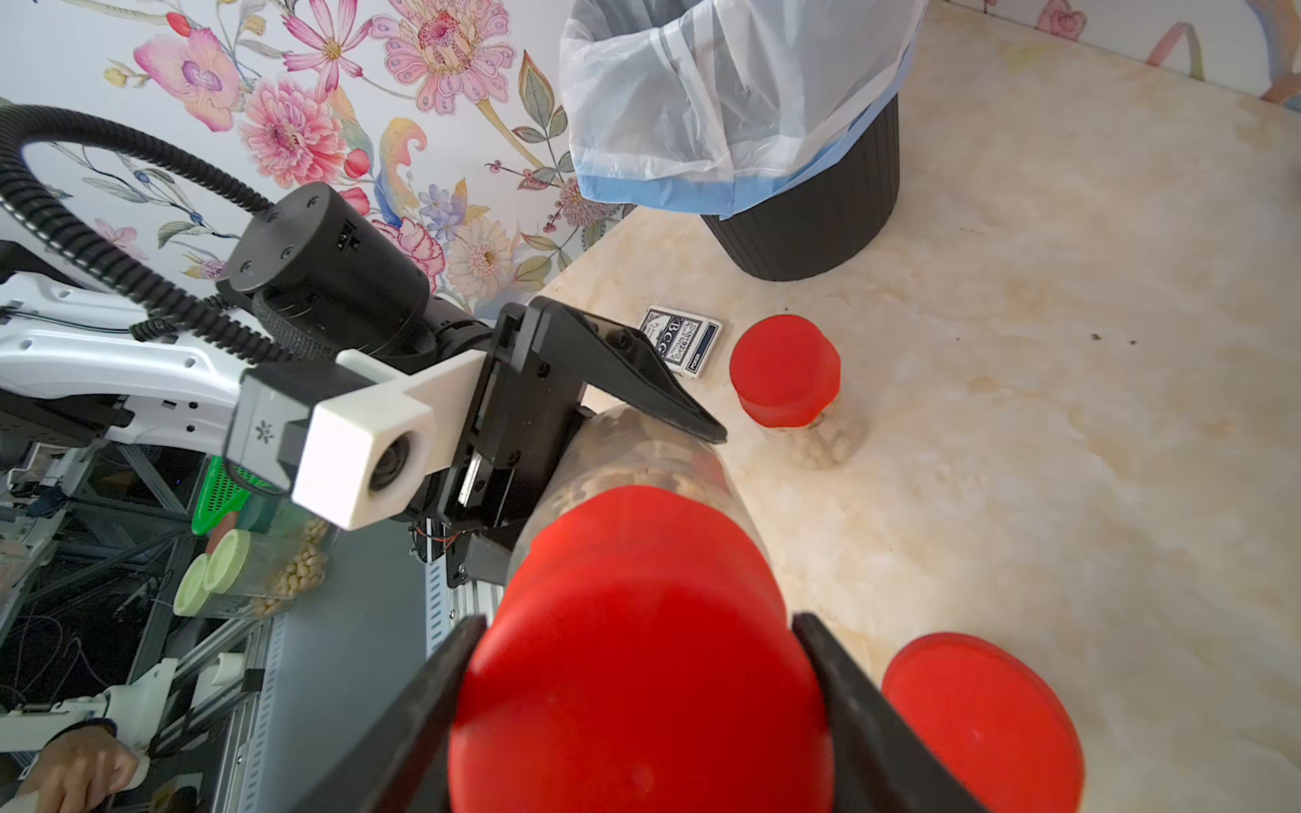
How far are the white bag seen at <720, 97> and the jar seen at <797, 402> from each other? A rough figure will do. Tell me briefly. Best guess: 19 cm.
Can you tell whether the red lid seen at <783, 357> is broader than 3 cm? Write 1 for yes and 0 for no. 1
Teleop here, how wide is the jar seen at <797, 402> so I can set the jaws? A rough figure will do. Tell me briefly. 6 cm or so.
